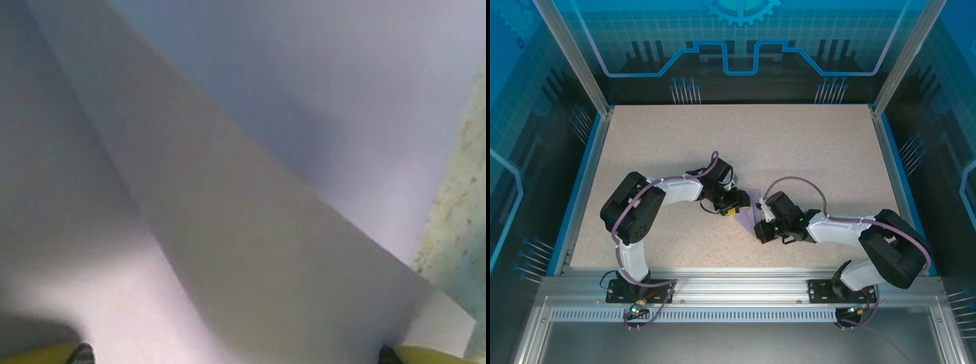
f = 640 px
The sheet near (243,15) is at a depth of eight centimetres.
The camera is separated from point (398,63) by eleven centimetres.
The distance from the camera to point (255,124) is nine centimetres.
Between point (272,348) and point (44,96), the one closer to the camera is point (44,96).
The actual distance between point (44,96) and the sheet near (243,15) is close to three centimetres.
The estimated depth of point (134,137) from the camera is eight centimetres.
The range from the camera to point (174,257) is ten centimetres.
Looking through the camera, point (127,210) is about nine centimetres away.
